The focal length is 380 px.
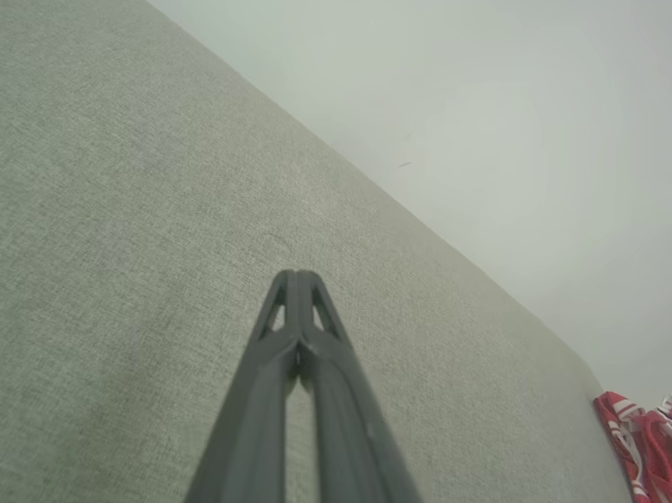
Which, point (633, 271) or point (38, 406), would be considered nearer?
point (38, 406)

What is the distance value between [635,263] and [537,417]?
2.032 ft

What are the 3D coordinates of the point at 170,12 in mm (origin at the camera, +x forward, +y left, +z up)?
(516, 236, 345)

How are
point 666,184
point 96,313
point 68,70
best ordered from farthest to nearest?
point 666,184
point 68,70
point 96,313

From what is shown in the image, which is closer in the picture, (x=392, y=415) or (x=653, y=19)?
(x=392, y=415)

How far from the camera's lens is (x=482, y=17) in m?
0.554

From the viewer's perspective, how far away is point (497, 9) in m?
0.549

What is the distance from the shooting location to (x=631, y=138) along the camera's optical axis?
0.662m

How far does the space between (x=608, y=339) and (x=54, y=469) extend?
113.0 cm

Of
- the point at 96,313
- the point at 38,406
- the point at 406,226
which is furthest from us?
the point at 406,226

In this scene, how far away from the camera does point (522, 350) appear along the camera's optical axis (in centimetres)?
44.9

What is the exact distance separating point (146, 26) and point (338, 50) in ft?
1.042

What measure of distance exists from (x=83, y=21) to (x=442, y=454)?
393 millimetres

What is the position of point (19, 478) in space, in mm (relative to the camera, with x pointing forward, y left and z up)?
(101, 103, -75)

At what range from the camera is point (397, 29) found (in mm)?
556

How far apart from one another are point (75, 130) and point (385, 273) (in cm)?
24.2

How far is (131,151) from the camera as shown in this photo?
20.5 cm

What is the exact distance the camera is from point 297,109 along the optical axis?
61.6 centimetres

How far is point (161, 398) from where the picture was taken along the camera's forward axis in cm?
14.5

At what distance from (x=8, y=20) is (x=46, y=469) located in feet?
0.843

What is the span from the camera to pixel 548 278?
2.747ft

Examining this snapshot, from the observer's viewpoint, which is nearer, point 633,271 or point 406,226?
point 406,226

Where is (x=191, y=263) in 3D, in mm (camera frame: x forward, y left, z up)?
(190, 76, -6)
